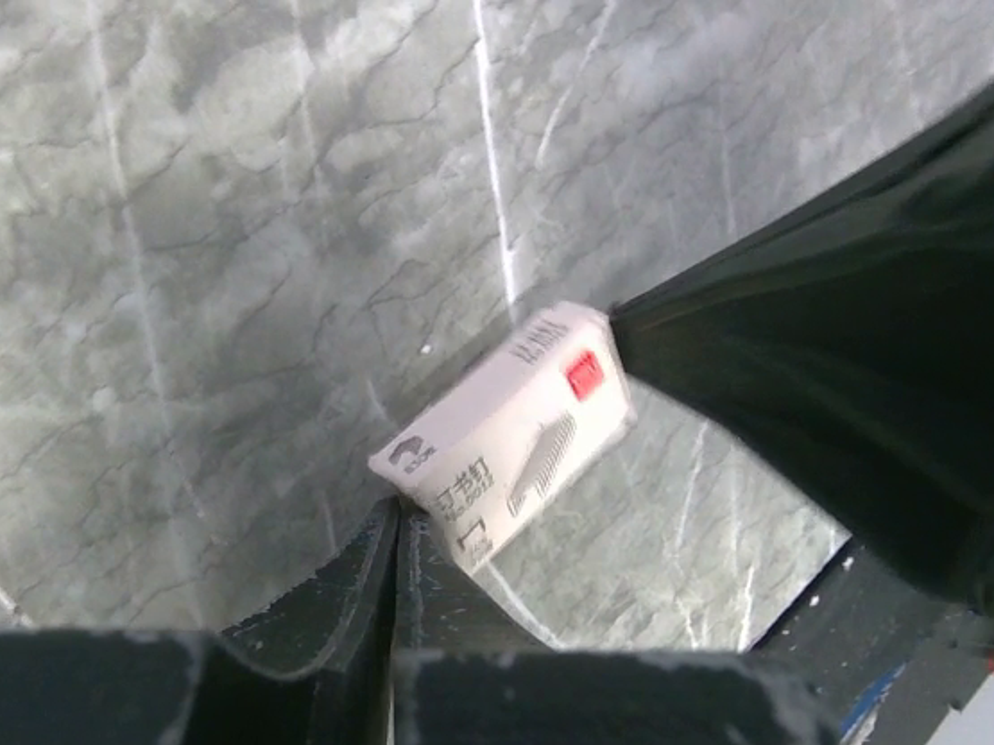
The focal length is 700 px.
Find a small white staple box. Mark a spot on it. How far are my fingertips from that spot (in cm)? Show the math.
Where the fingertips would meet: pixel (399, 517), depth ~ 14.9 cm
Small white staple box: pixel (534, 412), depth ~ 14.2 cm
Ahead = object depth - fingertip depth = 14.2 - 14.9 = -0.7 cm
Right of the fingertips ~ 2.8 cm
Down from the fingertips ~ -2.2 cm
Total distance = sqrt(ahead**2 + right**2 + down**2) = sqrt((-0.7)**2 + 2.8**2 + (-2.2)**2) = 3.6 cm
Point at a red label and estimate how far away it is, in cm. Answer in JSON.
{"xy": [586, 375], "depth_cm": 14.6}
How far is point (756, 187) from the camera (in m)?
0.194
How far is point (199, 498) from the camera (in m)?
0.133
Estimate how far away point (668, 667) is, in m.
0.034
